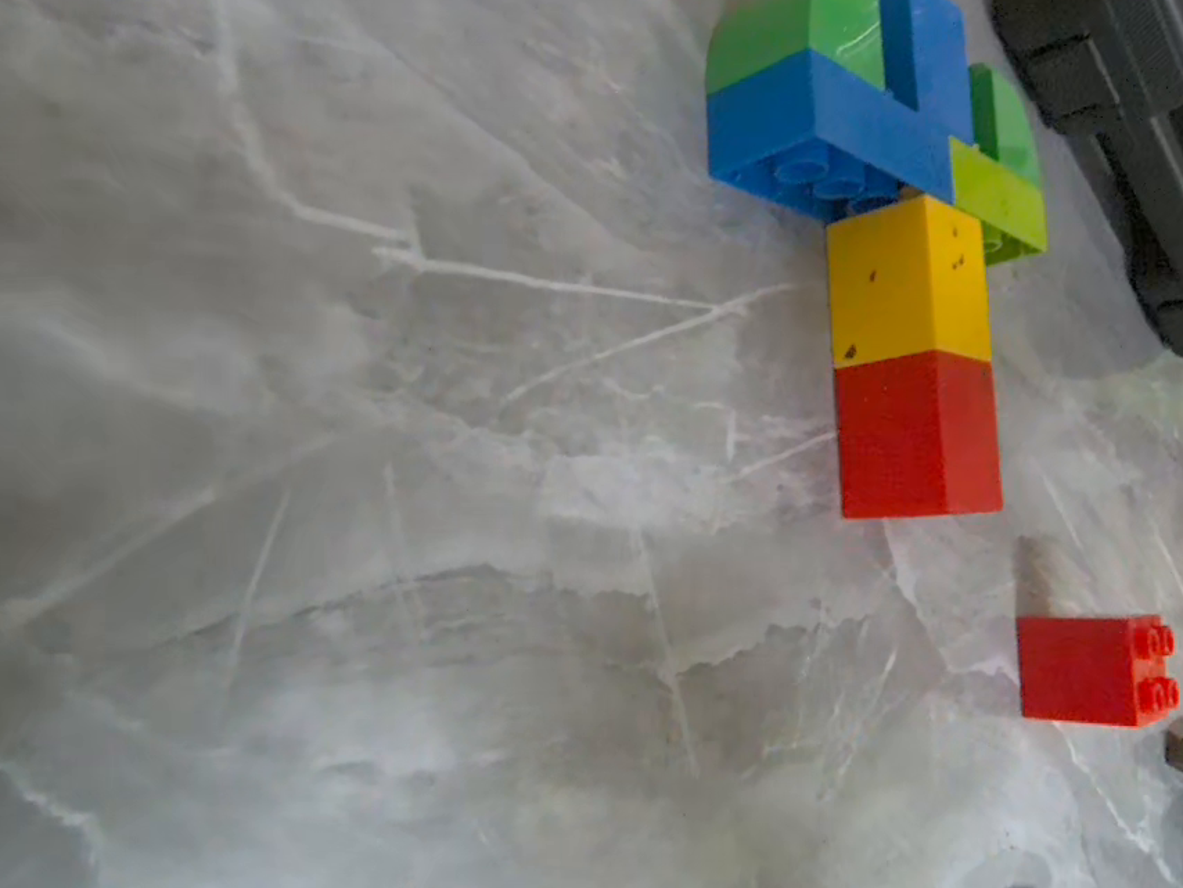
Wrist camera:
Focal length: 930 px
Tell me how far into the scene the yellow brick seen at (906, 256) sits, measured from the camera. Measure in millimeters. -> Approx. 242 millimeters
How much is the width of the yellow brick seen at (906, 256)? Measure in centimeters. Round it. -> Approx. 4 centimeters
